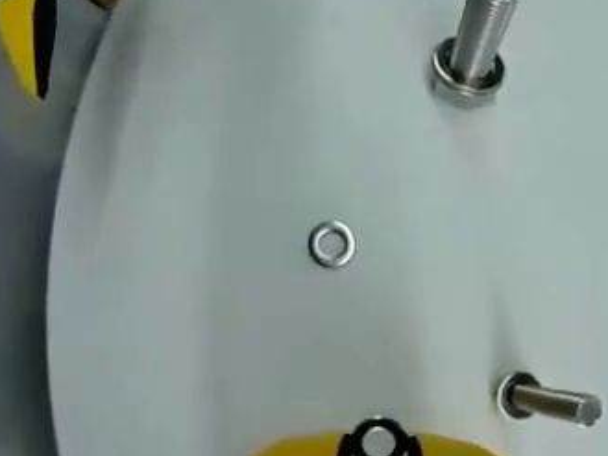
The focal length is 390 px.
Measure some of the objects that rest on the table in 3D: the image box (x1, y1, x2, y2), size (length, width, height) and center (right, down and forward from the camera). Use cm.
silver metal bolt: [495, 373, 602, 426], [1.7, 1.3, 6.2], [7.7, 5.6, 10.2] cm

